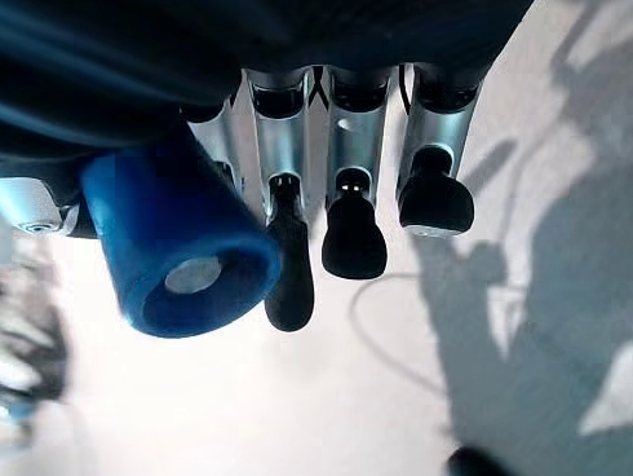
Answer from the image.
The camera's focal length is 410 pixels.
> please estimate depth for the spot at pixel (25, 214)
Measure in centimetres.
7.0 cm
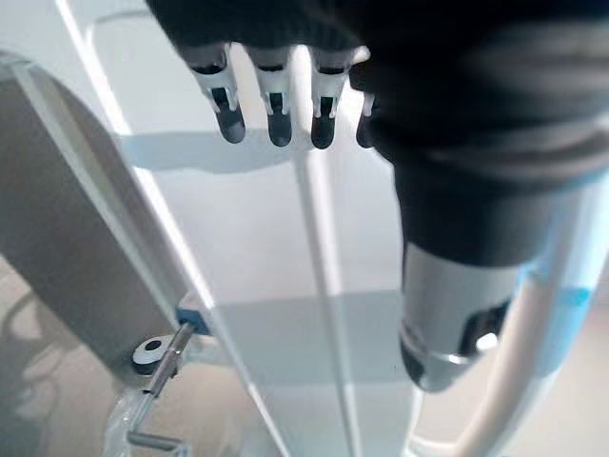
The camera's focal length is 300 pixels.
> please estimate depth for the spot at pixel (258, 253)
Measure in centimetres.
22.9 cm
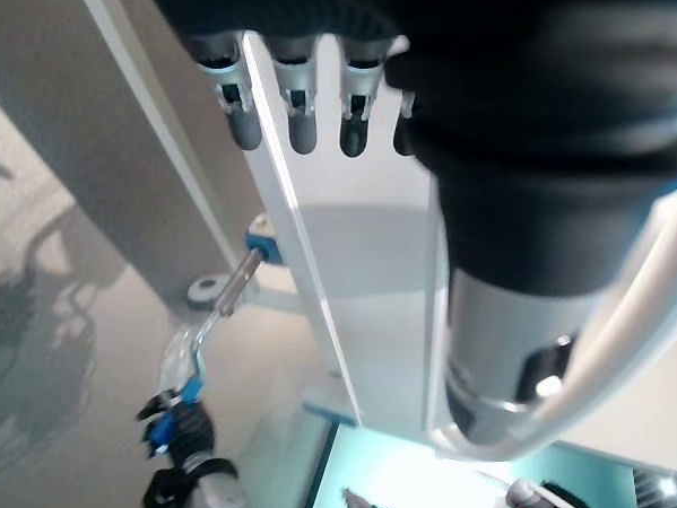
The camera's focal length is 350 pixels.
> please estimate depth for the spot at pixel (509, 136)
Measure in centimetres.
5.3 cm
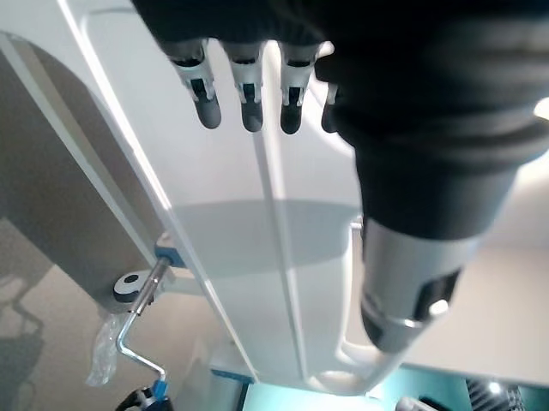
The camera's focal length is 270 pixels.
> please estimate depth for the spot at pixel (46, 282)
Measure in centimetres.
61.4 cm
